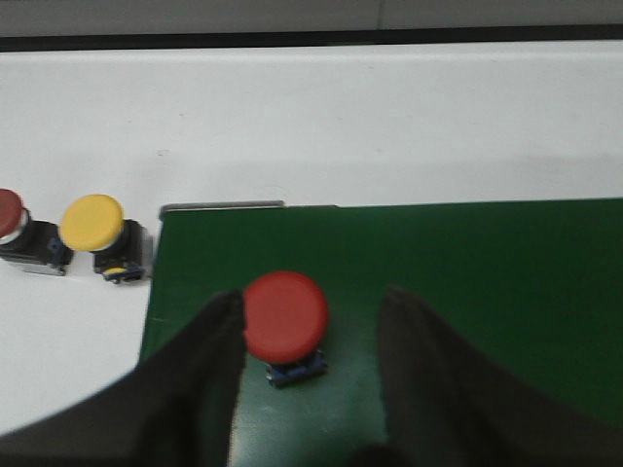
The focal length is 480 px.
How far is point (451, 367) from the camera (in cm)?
8.3
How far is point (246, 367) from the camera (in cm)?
25.6
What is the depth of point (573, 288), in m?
0.27
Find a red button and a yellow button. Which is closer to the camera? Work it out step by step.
Red button: at (286, 313), depth ≈ 21.6 cm
Yellow button: at (91, 223), depth ≈ 29.7 cm
Comparison: 21.6 < 29.7
Answer: red button
